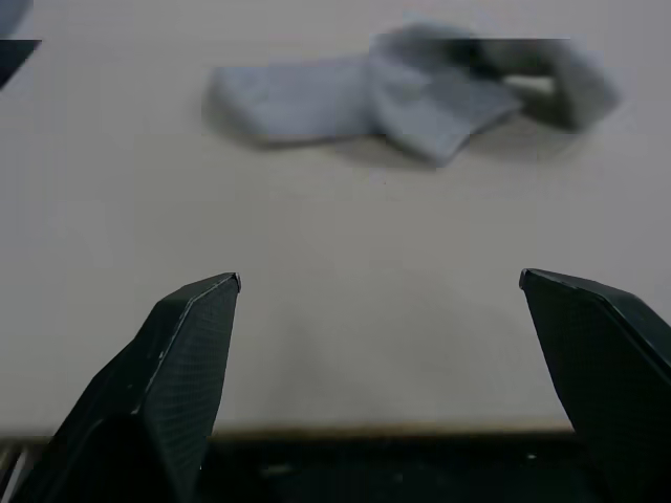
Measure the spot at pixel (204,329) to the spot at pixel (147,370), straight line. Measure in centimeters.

1.9 centimeters.

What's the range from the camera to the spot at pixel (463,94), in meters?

0.214 meters.

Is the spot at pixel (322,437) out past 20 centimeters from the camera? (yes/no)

No.

